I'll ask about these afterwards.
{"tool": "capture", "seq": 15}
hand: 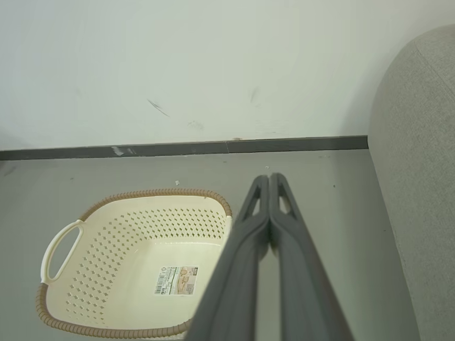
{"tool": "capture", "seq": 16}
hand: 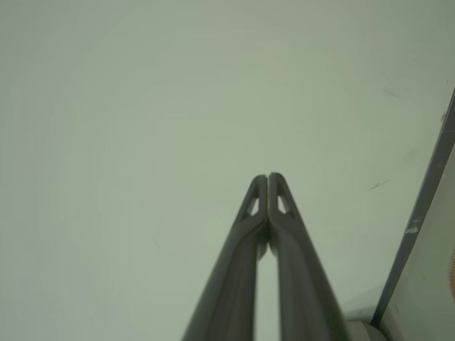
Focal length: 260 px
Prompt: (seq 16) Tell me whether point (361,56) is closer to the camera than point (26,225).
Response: yep

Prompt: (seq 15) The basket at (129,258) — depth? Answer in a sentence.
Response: Relative to the camera, the basket at (129,258) sits at a depth of 56.3 cm.

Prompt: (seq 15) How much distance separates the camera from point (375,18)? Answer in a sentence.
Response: Point (375,18) sits 41.9 cm from the camera.

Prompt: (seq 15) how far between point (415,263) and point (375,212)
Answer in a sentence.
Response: Measured in 3D, the distance from point (415,263) to point (375,212) is 24.3 cm.

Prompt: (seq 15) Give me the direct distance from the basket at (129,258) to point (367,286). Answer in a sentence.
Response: As the crow flies, the basket at (129,258) to point (367,286) is 46.8 cm.

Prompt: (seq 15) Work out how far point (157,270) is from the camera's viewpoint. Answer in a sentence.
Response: Point (157,270) appears at a camera distance of 53.7 cm.

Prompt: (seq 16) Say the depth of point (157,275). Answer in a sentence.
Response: The camera is separated from point (157,275) by 83.1 cm.

